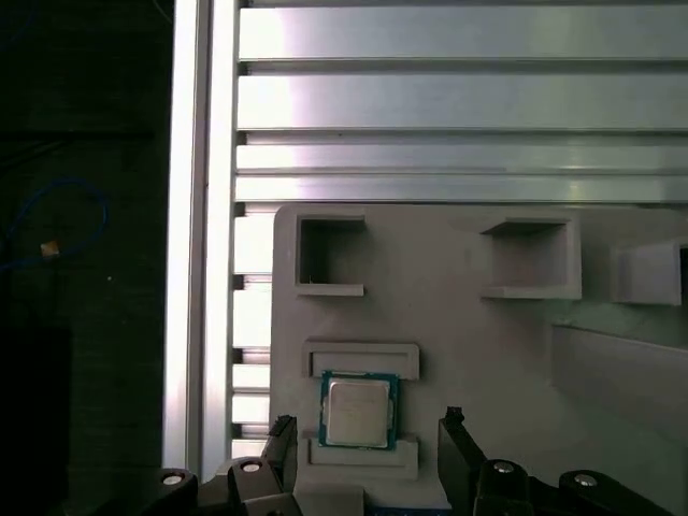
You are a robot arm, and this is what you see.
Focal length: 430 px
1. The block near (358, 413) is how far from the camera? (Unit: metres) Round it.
~0.21 m
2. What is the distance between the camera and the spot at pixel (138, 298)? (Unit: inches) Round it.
~43 in
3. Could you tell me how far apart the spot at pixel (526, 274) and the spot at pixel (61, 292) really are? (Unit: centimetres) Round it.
~122 cm
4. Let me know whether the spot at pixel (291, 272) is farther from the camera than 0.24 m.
no
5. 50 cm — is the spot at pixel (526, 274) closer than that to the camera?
yes
